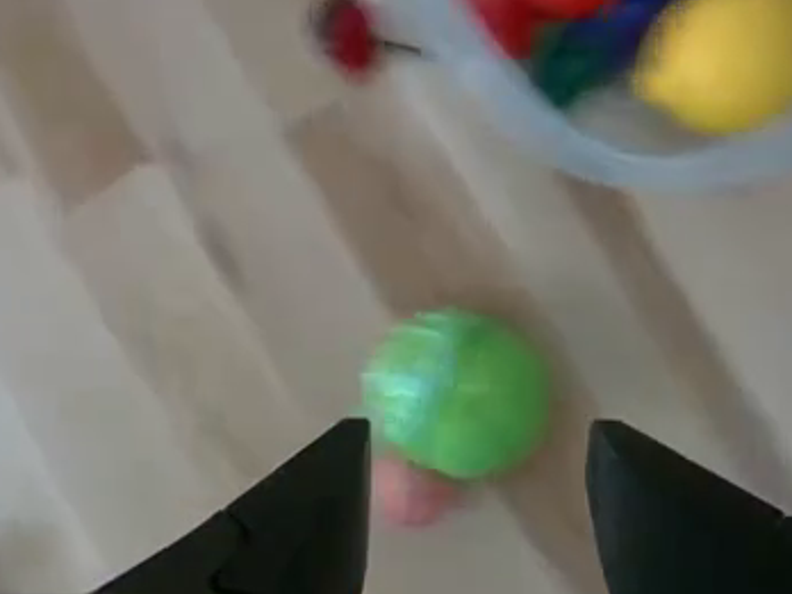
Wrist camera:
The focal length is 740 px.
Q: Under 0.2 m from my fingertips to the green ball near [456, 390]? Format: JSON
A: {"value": true}
